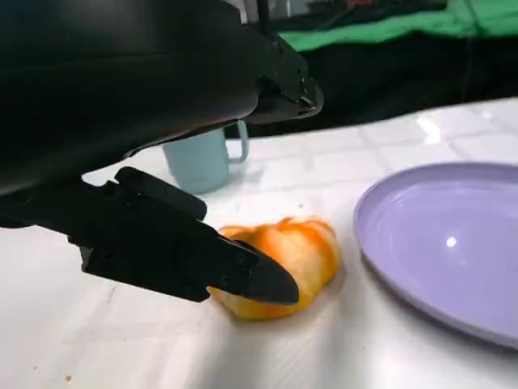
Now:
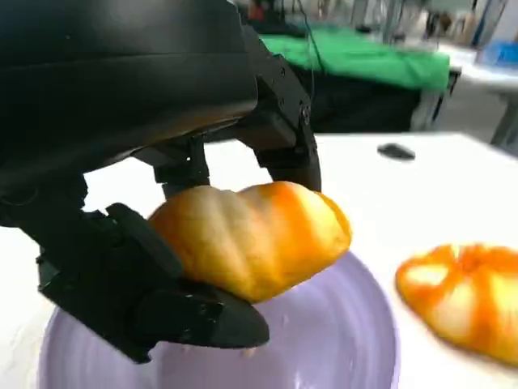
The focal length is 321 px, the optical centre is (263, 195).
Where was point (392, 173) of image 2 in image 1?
out of view
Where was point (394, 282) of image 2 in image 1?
out of view
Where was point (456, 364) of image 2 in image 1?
out of view
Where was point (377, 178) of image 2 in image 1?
out of view
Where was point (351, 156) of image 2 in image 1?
out of view
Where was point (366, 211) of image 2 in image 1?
out of view
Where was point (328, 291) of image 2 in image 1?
out of view
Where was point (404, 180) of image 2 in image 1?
out of view
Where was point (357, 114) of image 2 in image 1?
out of view
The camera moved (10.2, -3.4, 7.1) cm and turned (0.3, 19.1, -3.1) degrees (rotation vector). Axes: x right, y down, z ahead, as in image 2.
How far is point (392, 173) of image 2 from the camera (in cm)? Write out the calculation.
Match in image 1: out of view, so can't triangulate
Estimated depth ≈ 43.2 cm
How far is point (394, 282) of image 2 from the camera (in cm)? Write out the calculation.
Match in image 1: out of view, so can't triangulate
Estimated depth ≈ 25.3 cm
